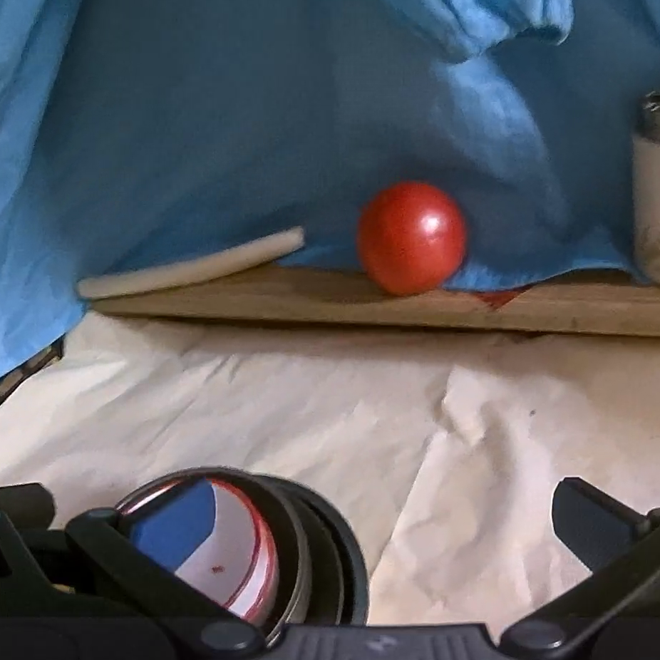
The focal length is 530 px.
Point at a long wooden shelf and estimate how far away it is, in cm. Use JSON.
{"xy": [591, 308], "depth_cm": 28.9}
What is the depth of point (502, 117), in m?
0.293
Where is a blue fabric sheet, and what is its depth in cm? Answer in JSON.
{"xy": [235, 73], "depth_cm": 34.2}
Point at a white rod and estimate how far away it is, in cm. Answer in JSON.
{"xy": [192, 273], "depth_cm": 41.8}
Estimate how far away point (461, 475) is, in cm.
29.8
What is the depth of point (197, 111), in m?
0.367
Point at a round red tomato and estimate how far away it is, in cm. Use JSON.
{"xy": [411, 239], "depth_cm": 30.8}
